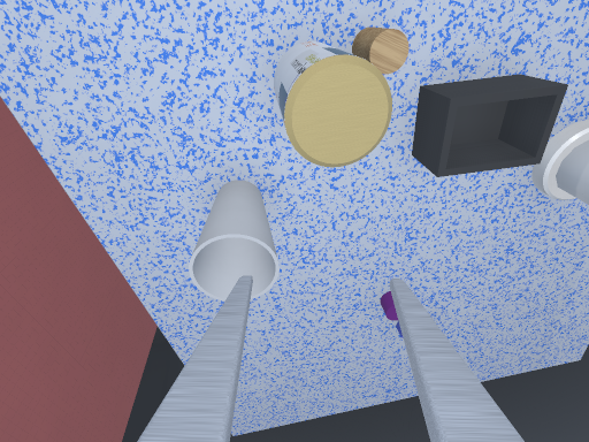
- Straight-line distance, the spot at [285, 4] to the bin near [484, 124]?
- 22.9 centimetres
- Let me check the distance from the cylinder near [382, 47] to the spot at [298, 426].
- 264.0 centimetres
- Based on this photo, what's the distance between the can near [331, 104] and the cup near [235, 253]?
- 18.1 centimetres
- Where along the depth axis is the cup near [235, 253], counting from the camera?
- 31.1 centimetres
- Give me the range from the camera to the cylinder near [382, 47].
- 23.5 centimetres
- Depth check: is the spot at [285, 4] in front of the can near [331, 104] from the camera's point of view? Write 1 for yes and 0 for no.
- 0
